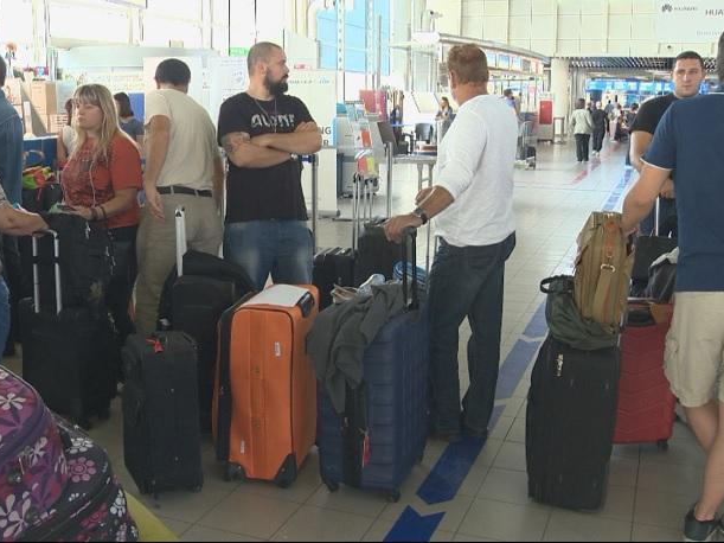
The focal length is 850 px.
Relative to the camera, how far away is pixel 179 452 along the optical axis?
8.95 ft

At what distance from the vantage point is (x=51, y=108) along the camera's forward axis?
7021 millimetres

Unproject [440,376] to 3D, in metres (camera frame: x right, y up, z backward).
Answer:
(0.29, -0.39, -3.19)

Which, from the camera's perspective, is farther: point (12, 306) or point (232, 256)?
point (12, 306)

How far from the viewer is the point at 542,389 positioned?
2.66 meters

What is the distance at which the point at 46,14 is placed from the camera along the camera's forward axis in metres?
11.3

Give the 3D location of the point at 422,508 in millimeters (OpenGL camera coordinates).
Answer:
(190, -746, -2701)

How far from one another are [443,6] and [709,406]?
74.4ft

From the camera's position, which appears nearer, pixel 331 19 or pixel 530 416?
pixel 530 416

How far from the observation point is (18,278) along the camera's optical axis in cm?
436

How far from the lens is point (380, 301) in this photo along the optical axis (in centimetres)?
269

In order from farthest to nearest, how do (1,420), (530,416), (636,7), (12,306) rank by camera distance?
(636,7) → (12,306) → (530,416) → (1,420)

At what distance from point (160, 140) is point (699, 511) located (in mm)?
2447

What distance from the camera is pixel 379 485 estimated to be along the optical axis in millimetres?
2735

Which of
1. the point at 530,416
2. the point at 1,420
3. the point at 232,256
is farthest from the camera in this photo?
the point at 232,256

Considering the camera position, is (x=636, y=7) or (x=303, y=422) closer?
(x=303, y=422)

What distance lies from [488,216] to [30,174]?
284 cm

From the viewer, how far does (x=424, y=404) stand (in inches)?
119

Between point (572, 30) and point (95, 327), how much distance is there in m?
22.9

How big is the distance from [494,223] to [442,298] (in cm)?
33

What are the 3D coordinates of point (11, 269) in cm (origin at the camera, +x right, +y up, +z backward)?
(-181, 1, -435)

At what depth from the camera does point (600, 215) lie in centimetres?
268

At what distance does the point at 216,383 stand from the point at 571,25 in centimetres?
2312
